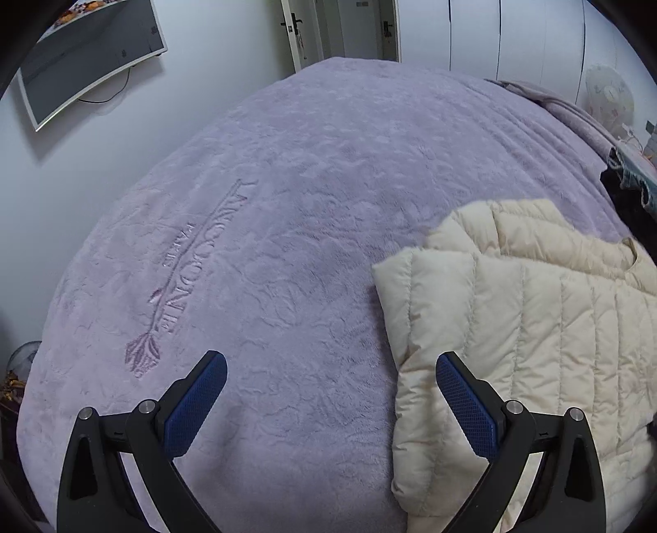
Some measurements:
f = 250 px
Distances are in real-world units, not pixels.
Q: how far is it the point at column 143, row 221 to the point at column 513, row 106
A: 901 mm
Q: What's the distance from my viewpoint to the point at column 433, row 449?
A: 91 mm
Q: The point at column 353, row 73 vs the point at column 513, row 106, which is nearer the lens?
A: the point at column 513, row 106
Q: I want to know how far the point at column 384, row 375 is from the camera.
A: 137 mm
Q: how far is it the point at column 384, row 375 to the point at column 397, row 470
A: 57 mm
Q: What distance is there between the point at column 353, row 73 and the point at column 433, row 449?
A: 932 mm
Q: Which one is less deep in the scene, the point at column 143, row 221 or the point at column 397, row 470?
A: the point at column 397, row 470
